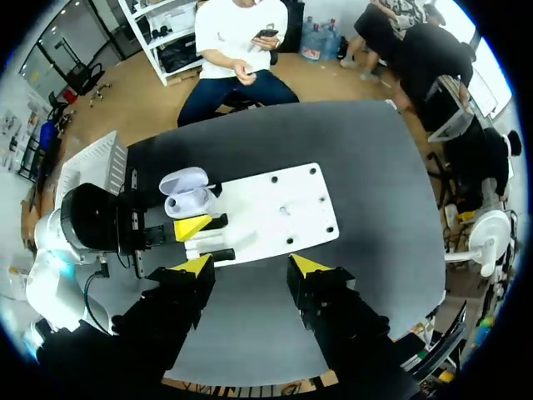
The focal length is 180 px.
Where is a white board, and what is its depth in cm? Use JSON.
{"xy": [284, 217], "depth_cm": 32.5}
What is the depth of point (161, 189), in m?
0.151
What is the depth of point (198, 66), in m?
1.482
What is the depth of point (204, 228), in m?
0.306
